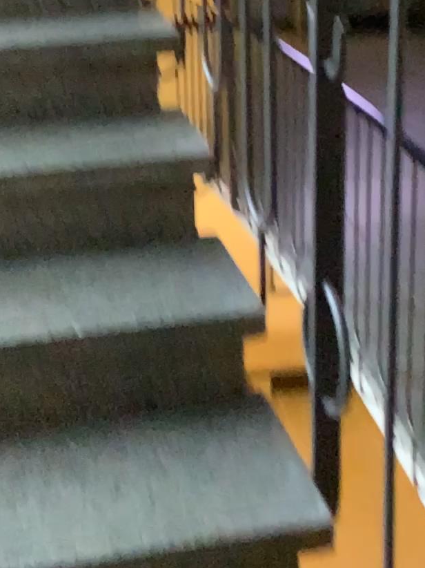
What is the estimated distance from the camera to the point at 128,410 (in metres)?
1.68

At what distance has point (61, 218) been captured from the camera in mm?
1843

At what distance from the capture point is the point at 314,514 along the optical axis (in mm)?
1486

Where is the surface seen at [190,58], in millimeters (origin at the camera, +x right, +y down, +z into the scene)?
(-40, -416, 2001)

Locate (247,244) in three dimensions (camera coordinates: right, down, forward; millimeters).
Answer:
(55, -62, 1749)

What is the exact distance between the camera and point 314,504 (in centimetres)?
150

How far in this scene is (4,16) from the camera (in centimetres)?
230

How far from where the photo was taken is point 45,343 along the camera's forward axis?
1.62 metres

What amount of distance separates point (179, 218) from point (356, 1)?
0.71m

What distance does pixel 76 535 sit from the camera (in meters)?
1.43

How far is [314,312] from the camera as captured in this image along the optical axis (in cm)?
140

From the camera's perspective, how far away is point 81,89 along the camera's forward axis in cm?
217

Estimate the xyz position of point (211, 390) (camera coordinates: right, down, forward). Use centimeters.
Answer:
(0, 16, 170)
